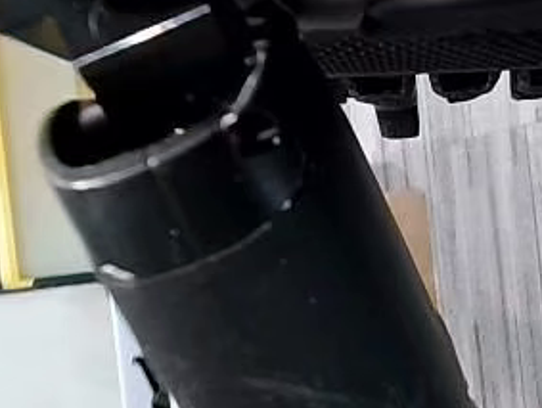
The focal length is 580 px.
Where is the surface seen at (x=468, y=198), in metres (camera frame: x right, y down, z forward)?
(0.321, -0.010, 0.902)

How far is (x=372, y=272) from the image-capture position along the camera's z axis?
64mm

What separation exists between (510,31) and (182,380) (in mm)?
56

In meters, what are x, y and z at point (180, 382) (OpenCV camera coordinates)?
(-0.010, 0.020, 0.067)

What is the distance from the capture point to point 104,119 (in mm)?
66

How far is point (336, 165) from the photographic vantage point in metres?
0.06

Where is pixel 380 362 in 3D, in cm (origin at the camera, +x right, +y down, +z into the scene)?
(1.2, 1.8, 6.4)

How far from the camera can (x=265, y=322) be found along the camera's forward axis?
0.06 m

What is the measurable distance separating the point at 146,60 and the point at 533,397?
0.90 meters

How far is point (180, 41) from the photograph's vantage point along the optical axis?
59 mm

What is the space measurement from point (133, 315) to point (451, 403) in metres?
0.04

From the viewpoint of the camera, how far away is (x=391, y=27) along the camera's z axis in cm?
6.6

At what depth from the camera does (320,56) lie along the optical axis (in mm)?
76

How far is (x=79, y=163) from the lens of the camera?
67mm

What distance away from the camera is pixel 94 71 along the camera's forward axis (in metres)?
0.06

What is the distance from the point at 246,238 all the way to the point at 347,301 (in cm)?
1.3

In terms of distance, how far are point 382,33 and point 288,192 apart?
0.078ft
